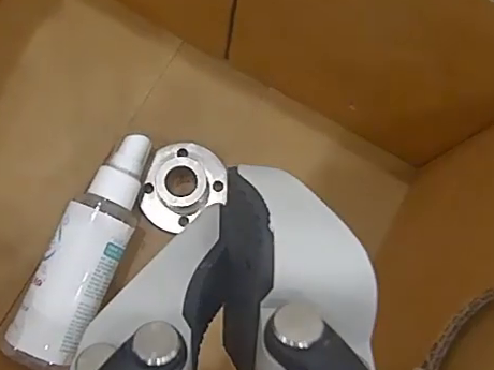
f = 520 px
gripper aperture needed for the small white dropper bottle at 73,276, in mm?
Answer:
36
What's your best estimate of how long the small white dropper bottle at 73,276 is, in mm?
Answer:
135
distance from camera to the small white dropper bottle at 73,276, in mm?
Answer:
269
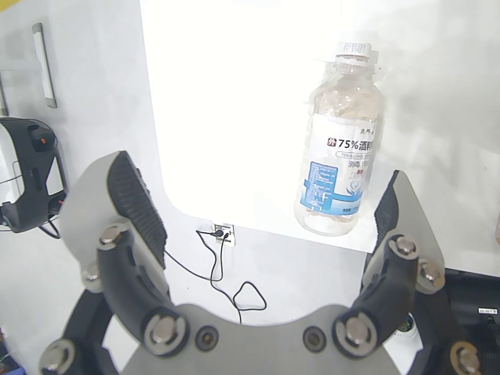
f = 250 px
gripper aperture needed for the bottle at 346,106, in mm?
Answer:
59
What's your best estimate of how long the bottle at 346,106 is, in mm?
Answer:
178
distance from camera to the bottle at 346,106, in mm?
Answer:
212
